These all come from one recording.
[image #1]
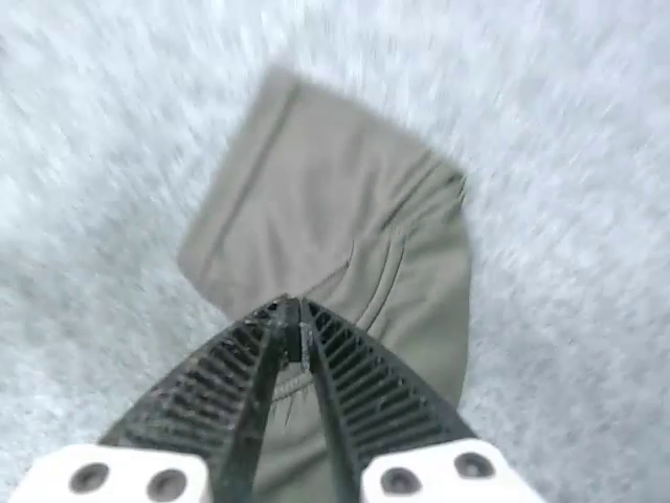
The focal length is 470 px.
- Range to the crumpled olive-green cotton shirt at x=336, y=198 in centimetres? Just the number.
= 26.2
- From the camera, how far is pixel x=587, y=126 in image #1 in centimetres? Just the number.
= 24.6
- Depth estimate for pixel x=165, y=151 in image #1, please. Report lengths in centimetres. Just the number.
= 27.2
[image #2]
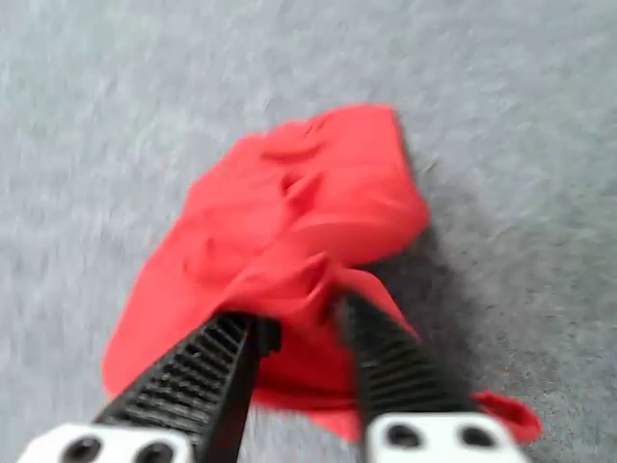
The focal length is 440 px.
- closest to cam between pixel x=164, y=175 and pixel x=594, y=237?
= pixel x=594, y=237
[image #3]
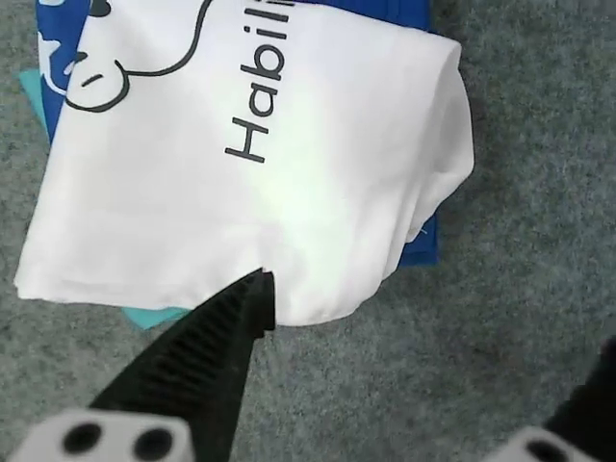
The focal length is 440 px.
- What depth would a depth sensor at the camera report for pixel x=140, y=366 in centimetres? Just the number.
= 9.1
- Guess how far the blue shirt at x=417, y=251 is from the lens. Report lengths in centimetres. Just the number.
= 21.3
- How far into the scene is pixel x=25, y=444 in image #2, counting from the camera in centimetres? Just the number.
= 32.8
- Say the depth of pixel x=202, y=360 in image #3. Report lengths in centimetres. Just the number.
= 9.5
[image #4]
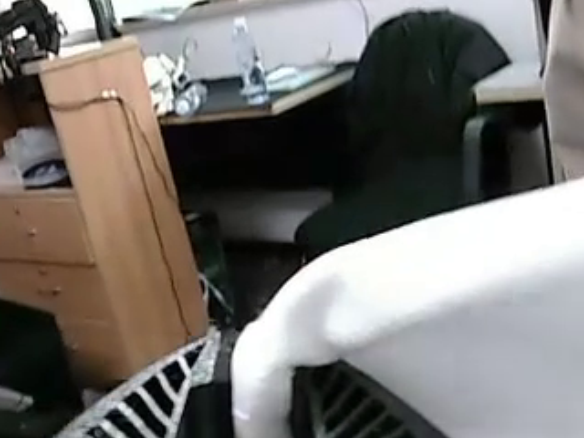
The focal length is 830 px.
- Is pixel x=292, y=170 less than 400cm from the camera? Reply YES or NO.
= YES.
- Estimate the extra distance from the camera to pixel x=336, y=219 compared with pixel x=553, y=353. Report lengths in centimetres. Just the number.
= 139.4
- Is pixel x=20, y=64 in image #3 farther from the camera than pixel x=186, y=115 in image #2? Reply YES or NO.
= NO.
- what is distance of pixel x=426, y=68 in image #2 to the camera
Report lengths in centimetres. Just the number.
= 33.6
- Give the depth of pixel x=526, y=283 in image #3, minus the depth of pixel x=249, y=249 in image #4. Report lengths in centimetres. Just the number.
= -190.0
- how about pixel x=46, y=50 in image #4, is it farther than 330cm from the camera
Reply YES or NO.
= NO.
